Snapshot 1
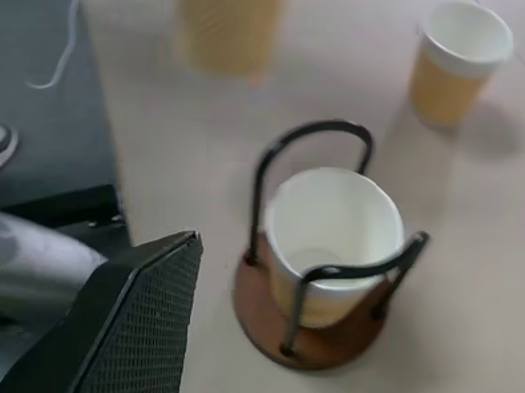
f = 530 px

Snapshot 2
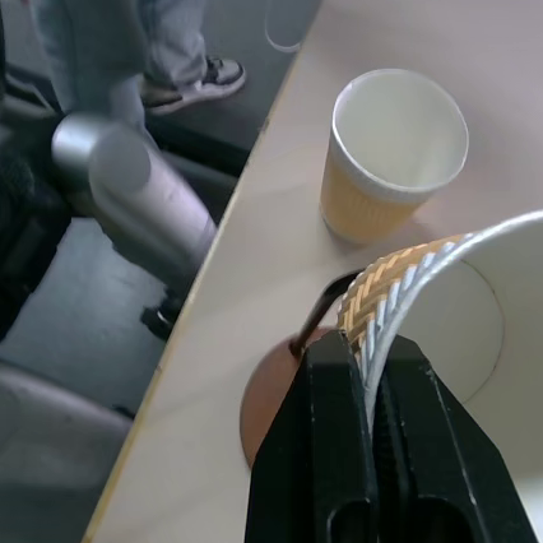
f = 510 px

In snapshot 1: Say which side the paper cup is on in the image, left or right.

right

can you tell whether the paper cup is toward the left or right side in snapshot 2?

right

